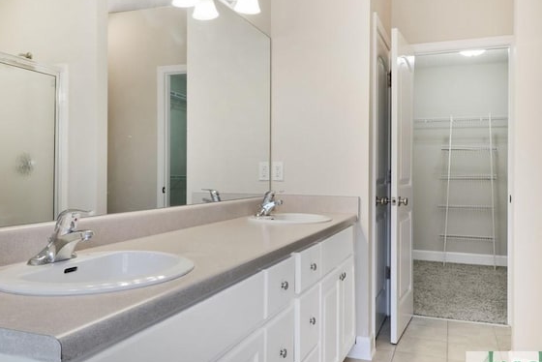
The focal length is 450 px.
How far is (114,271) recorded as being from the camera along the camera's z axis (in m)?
1.21

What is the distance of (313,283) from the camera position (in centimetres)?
176

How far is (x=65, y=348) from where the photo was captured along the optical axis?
634 millimetres

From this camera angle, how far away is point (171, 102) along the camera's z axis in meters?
1.88

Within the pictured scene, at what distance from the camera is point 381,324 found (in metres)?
3.15

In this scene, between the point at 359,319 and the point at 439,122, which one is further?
the point at 439,122

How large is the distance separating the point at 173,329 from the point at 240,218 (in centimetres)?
145

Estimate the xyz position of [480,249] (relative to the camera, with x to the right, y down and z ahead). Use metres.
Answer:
(2.35, 0.77, 5.16)

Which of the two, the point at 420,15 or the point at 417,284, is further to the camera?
the point at 417,284

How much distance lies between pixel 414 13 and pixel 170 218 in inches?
97.6

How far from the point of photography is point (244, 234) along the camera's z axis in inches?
66.5

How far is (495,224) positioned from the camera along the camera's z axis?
5106 millimetres

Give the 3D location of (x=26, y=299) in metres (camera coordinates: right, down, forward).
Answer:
(-0.44, 0.21, 0.80)

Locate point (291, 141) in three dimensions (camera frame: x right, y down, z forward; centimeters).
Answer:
(12, -23, 272)

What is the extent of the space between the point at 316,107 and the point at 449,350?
5.34ft

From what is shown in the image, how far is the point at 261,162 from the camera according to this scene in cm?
268

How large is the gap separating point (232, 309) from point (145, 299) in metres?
0.36

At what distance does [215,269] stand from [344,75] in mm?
1804

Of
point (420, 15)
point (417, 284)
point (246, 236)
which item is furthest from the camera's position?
point (417, 284)

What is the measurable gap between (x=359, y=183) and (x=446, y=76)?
3.38 metres

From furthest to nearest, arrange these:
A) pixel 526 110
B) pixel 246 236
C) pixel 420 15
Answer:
pixel 420 15, pixel 526 110, pixel 246 236

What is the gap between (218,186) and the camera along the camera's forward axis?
2.24 m

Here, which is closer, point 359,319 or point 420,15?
point 359,319
